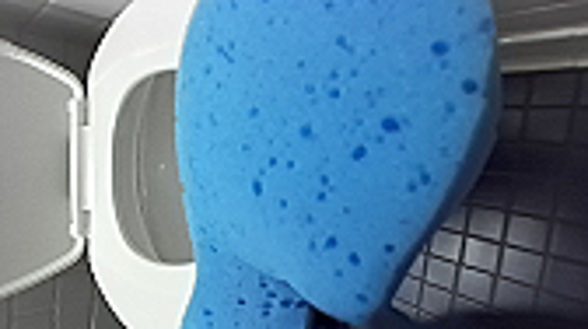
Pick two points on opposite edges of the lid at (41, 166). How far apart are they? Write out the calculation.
True size ≈ 31.2 cm
Endpoints: (41, 278), (42, 61)
Apparent size = sqrt((42 - 41)^2 + (278 - 61)^2) = 217 px
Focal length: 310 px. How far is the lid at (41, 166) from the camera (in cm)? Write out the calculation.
Depth = focal length * true size / apparent size = 310 * 31.2 / 217 = 44.6 cm
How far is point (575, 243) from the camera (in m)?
0.41
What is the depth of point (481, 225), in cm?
48.2
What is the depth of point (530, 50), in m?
0.39
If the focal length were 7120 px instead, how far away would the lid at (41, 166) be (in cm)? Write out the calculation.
Depth = focal length * true size / apparent size = 7120 * 31.2 / 217 = 1023.7 cm
